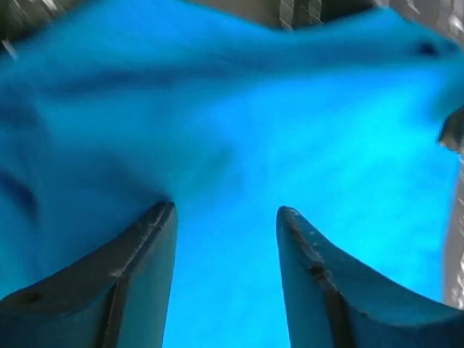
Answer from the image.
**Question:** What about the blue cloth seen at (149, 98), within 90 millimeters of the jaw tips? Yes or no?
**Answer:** Yes.

